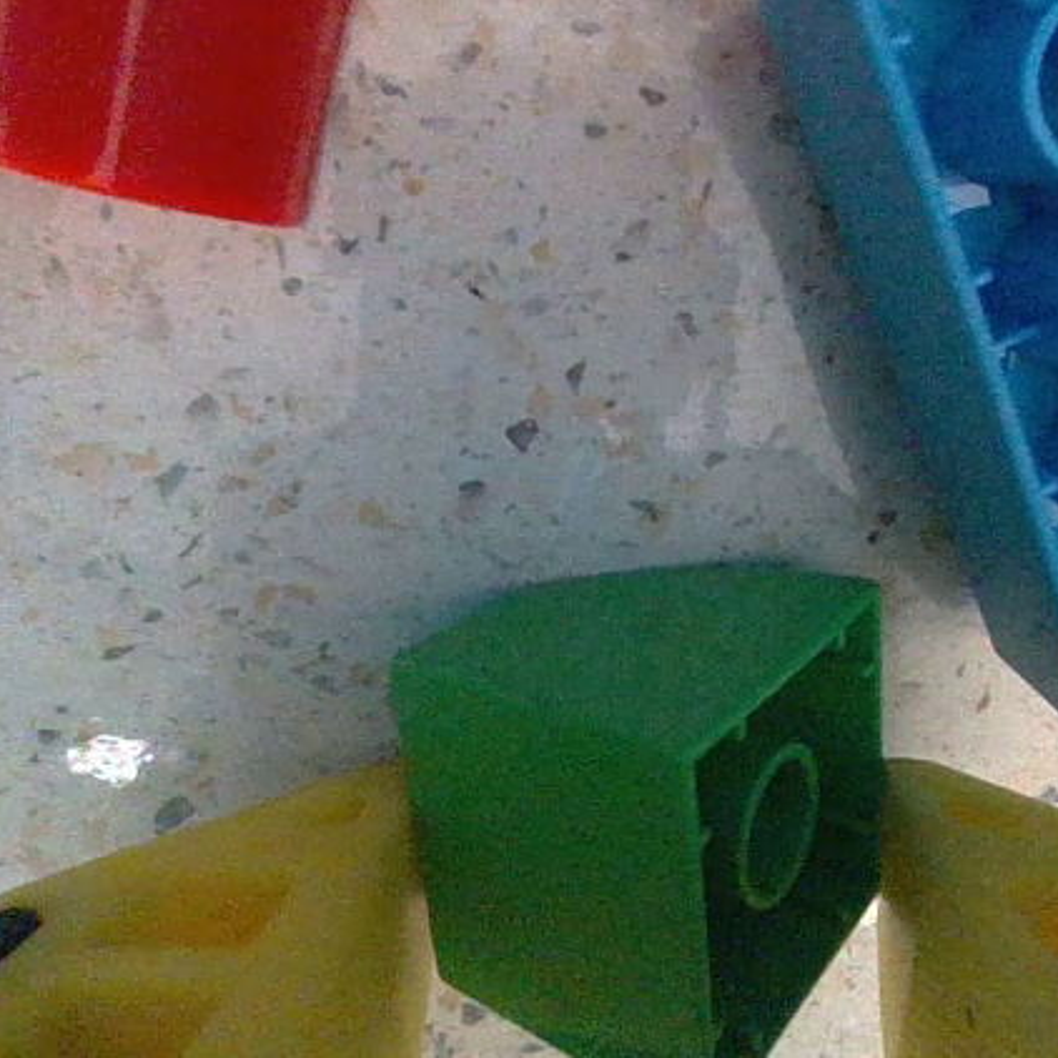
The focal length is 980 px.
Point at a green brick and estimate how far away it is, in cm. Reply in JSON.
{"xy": [648, 768], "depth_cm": 6.5}
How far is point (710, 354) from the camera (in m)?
0.09
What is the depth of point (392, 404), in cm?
8.4
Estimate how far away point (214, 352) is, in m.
0.08
